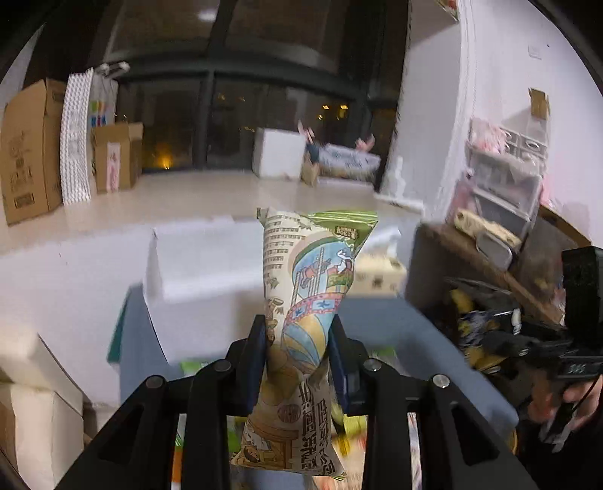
Input: Give me the depth of the spot at pixel <164, 238>. (Unit: cm)
Output: 37.9 cm.
Input: What's the difference between how far the spot at pixel <339, 202> is and how far the tall cartoon-printed snack bag at <309, 313> is from the camera (cm)?
Output: 55.5 cm.
Input: Report the depth value at the white box at <203, 264>. (Unit: cm)
Output: 44.3 cm.
